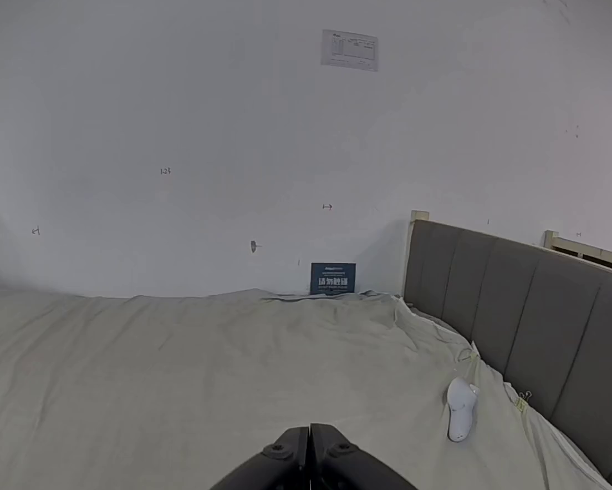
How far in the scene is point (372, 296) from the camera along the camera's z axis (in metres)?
1.152

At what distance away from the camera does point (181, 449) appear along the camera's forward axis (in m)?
0.385

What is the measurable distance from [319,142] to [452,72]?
2.240 ft

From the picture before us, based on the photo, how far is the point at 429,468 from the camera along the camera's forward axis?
0.351 m

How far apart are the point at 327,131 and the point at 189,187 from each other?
55.4 cm

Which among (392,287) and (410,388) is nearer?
(410,388)

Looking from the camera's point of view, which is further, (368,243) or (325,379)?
(368,243)

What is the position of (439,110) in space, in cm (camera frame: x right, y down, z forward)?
(54.3, -57.8, 117.7)

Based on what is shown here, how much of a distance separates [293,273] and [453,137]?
0.881m

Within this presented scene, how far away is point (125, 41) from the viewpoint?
39.09 inches

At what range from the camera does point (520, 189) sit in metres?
1.275

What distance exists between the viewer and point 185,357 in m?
0.656

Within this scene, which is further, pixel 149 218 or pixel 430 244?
pixel 149 218

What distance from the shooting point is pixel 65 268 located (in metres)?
1.098

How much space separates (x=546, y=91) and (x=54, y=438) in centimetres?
217.6

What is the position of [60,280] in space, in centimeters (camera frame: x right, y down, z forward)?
(-107.1, 11.2, 110.0)

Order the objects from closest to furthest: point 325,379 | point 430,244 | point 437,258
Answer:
1. point 325,379
2. point 437,258
3. point 430,244

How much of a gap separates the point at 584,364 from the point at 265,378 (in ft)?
1.933

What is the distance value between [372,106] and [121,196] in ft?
3.365

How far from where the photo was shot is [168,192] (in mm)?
1117

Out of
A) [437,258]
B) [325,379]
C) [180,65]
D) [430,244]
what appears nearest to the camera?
[325,379]

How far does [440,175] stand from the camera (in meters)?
1.223

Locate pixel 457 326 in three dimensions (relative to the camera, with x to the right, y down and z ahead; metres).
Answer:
(0.405, 0.206, 0.755)
